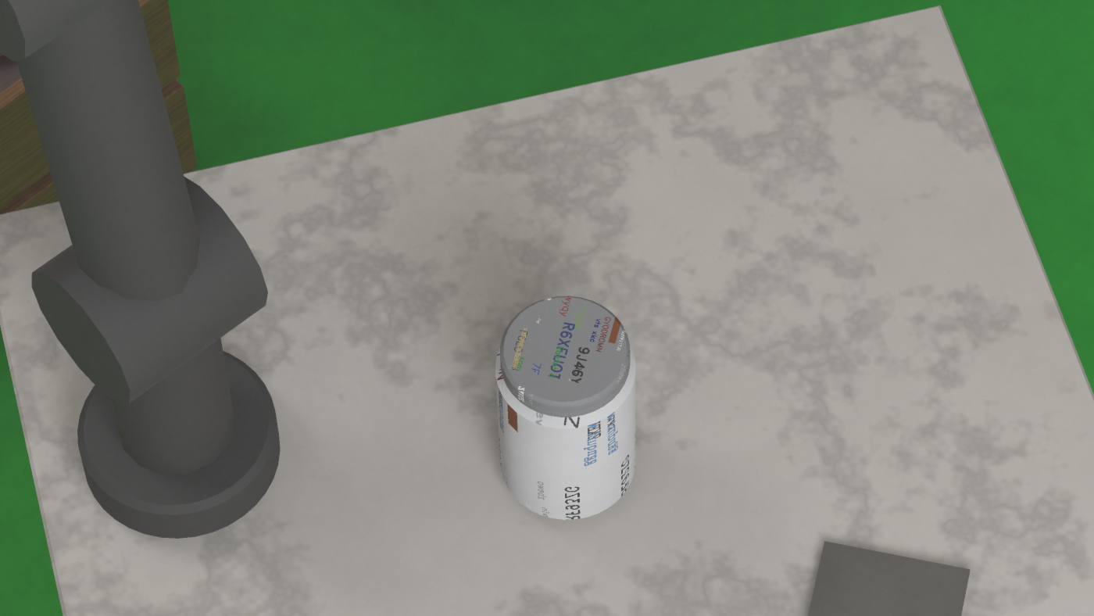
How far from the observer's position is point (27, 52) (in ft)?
5.895

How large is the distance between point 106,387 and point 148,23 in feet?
3.170

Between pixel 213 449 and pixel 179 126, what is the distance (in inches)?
38.96

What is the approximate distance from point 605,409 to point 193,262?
242mm

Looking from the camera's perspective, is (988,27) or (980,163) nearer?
(980,163)

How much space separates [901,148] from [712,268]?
14.3 cm

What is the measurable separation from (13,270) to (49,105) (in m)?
0.398

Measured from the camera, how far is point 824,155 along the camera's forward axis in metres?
2.290

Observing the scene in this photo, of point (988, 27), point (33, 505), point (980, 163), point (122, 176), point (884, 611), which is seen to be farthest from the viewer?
point (988, 27)

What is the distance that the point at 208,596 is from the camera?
2138mm

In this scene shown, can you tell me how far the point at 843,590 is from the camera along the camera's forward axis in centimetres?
212.8

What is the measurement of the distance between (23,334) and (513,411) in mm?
328

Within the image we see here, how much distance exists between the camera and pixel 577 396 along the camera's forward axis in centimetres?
205.6

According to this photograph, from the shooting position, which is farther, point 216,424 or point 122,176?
point 216,424

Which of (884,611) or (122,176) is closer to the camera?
(122,176)

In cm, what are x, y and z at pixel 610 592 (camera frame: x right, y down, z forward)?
(3.6, 15.9, 213.5)

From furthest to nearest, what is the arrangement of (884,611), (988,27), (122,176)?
(988,27) > (884,611) > (122,176)

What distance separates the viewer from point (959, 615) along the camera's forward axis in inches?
83.38

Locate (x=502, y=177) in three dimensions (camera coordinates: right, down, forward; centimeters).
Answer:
(-2.6, -7.8, 228.6)

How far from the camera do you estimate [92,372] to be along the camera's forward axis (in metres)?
2.045

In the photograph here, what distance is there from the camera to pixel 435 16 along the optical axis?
3.246 m

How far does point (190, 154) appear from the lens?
3133 millimetres

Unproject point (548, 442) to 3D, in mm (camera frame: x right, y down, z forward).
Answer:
(1, 73, 2083)
